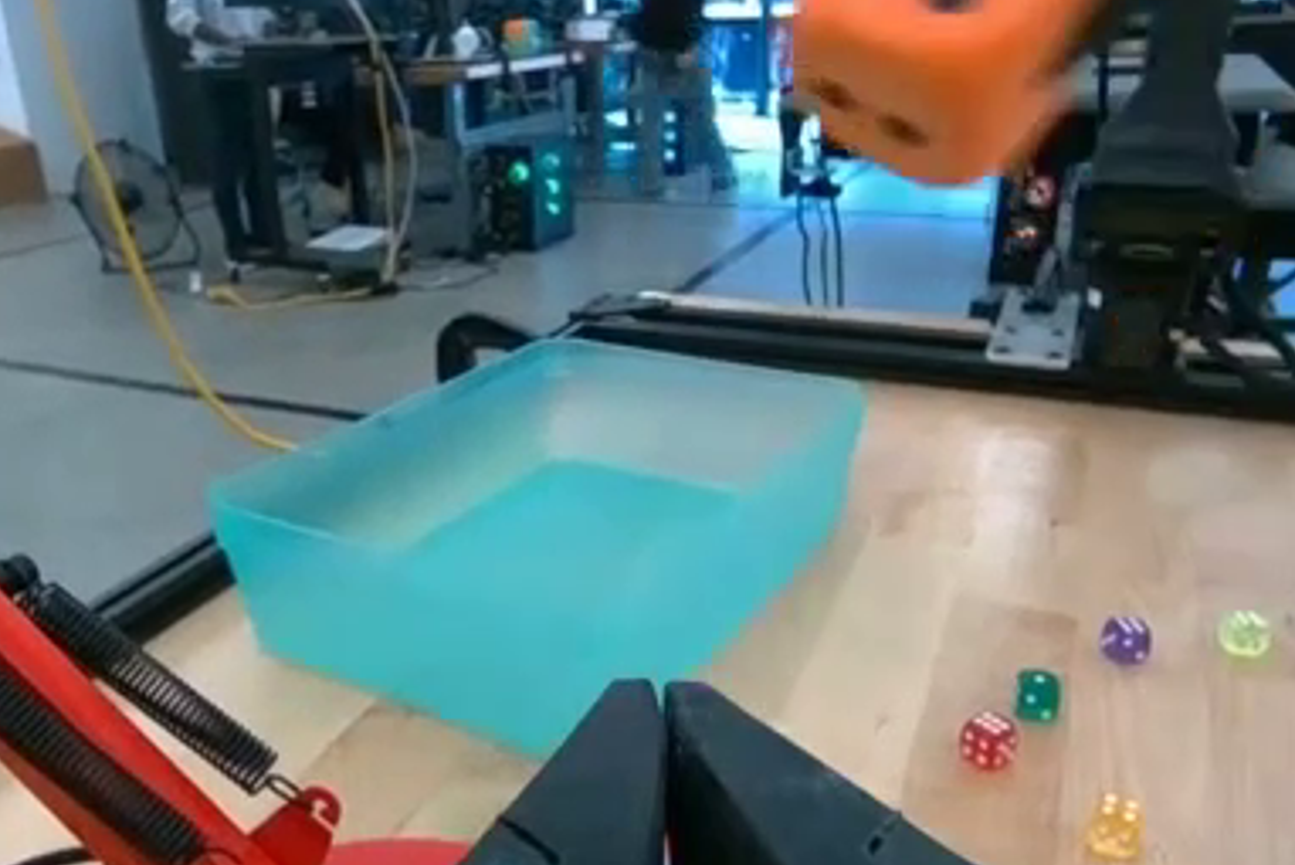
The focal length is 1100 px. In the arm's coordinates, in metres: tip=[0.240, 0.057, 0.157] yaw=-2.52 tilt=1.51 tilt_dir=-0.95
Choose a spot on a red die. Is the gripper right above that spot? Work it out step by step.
Red die: at (991, 731)
Going straight down, the gripper lands: below the image
Gap right in the image ~ 0.130 m
Gap up in the image ~ 0.213 m
Image right, in the arm's axes = (cos(yaw), sin(yaw)) = (cos(-2.52), sin(-2.52)) = (-0.813, -0.582)
Image up, in the arm's axes = (-sin(yaw), cos(yaw)) = (0.582, -0.813)
Move = gap right * image right + gap up * image up = 0.130 * (-0.813, -0.582) + 0.213 * (0.582, -0.813) = (0.018, -0.249) m
New position = tip + move = (0.240, 0.057) + (0.018, -0.249) = (0.258, -0.192) m
Distance to move = sqrt(0.018**2 + (-0.249)**2) = 0.250 m
Lined up (within 0.02 m)? 0.250 >= 0.02, so no
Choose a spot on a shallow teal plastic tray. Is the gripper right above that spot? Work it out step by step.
Shallow teal plastic tray: at (516, 547)
Going straight down, the gripper lands: below the image
Gap right in the image ~ -0.033 m
Gap up in the image ~ 0.382 m
Image right, in the arm's axes = (cos(yaw), sin(yaw)) = (cos(-2.52), sin(-2.52)) = (-0.813, -0.582)
Image up, in the arm's axes = (-sin(yaw), cos(yaw)) = (0.582, -0.813)
Move = gap right * image right + gap up * image up = -0.033 * (-0.813, -0.582) + 0.382 * (0.582, -0.813) = (0.249, -0.291) m
New position = tip + move = (0.240, 0.057) + (0.249, -0.291) = (0.489, -0.234) m
Distance to move = sqrt(0.249**2 + (-0.291)**2) = 0.383 m
Lined up (within 0.02 m)? 0.383 >= 0.02, so no
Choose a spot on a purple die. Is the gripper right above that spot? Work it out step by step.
Purple die: at (1127, 636)
Going straight down, the gripper lands: below the image
Gap right in the image ~ 0.203 m
Gap up in the image ~ 0.271 m
Image right, in the arm's axes = (cos(yaw), sin(yaw)) = (cos(-2.52), sin(-2.52)) = (-0.813, -0.582)
Image up, in the arm's axes = (-sin(yaw), cos(yaw)) = (0.582, -0.813)
Move = gap right * image right + gap up * image up = 0.203 * (-0.813, -0.582) + 0.271 * (0.582, -0.813) = (-0.007, -0.338) m
New position = tip + move = (0.240, 0.057) + (-0.007, -0.338) = (0.233, -0.281) m
Distance to move = sqrt((-0.007)**2 + (-0.338)**2) = 0.338 m
Lined up (within 0.02 m)? 0.338 >= 0.02, so no
